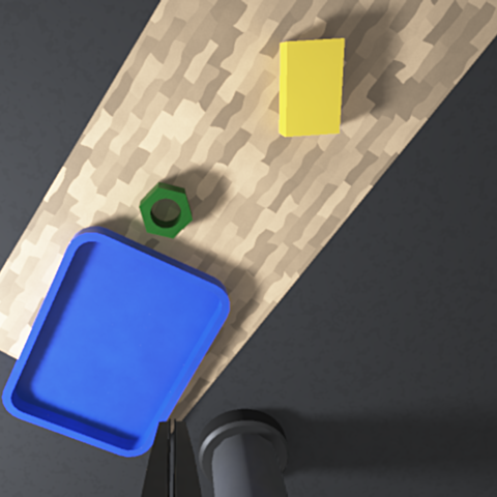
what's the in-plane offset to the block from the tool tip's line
Go 10.0 cm right and 10.4 cm up.
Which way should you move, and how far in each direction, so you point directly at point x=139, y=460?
Shift 3.9 cm left and 26.1 cm down.
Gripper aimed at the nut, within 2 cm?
Yep
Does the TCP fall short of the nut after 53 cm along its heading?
Nope
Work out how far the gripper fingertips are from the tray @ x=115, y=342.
I estimate 29.3 cm.
